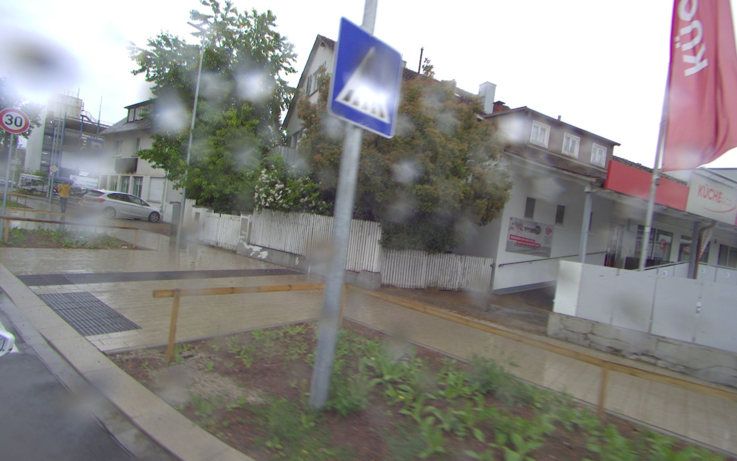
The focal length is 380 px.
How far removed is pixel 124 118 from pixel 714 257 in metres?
45.7

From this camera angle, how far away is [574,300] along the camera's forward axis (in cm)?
662

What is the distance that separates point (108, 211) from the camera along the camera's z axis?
21.4 metres

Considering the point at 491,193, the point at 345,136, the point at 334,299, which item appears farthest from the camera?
the point at 491,193

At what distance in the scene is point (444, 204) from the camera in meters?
8.69

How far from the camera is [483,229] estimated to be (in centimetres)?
1185

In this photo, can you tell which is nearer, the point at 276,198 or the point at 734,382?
the point at 734,382

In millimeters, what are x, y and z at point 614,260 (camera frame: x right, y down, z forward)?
(10349, 792, 16033)

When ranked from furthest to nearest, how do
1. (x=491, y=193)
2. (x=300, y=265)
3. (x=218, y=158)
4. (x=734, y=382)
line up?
(x=218, y=158) → (x=300, y=265) → (x=491, y=193) → (x=734, y=382)

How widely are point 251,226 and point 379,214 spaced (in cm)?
551

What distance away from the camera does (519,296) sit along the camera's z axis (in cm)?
1102

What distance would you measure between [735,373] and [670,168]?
10.5 feet

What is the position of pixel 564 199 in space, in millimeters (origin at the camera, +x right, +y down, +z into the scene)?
(6364, -1289, 12415)

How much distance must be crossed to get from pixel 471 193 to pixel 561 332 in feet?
11.6

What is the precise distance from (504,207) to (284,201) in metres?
6.39

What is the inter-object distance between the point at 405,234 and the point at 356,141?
6265 millimetres

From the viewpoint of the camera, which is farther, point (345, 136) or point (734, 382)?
point (734, 382)

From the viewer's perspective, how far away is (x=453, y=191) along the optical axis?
847 centimetres

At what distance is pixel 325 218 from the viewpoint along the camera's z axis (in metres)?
10.5

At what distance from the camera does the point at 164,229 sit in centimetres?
1976

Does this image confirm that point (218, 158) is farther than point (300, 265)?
Yes

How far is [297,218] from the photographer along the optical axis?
11306 millimetres

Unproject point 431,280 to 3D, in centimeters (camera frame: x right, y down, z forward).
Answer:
(168, 105, 1035)
